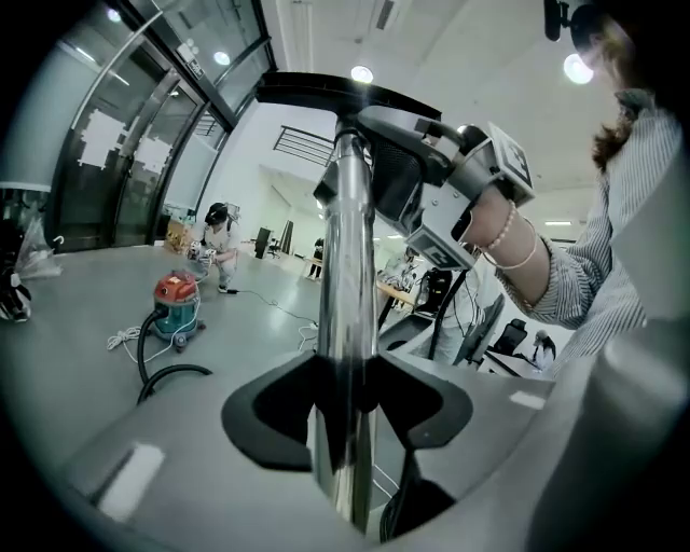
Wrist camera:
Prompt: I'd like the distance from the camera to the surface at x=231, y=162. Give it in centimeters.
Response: Roughly 252.9 centimeters from the viewpoint.

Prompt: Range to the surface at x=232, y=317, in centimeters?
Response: It's 136.3 centimeters away.

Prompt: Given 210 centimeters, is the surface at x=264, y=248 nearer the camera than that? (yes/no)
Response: No

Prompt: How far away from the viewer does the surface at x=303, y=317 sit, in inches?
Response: Its depth is about 79.6 inches.

